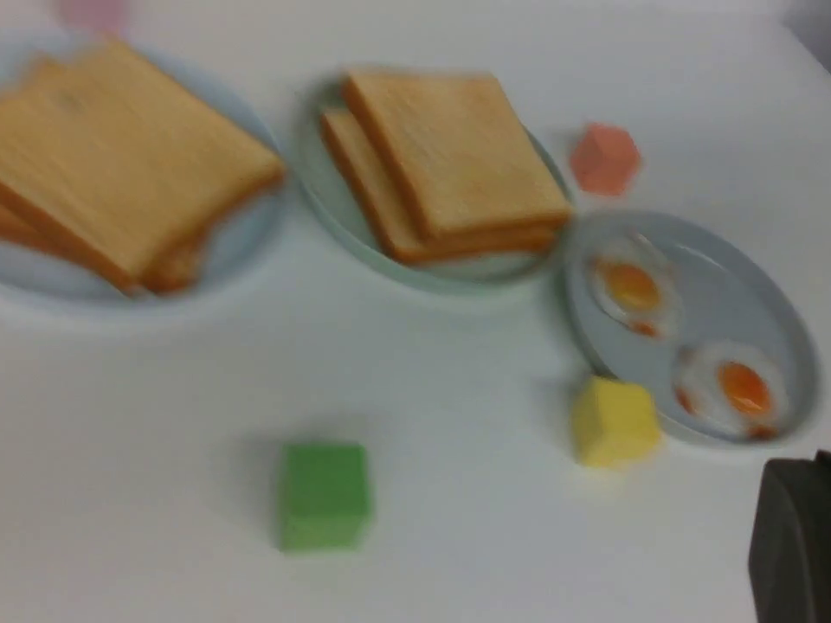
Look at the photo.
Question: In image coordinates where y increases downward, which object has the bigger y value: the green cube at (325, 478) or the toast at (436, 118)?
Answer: The green cube

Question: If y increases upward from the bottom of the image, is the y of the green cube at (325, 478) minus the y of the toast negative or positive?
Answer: Negative

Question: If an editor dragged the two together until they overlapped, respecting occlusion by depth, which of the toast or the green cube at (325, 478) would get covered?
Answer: The toast

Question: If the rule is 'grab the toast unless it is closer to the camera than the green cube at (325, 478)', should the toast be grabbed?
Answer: Yes

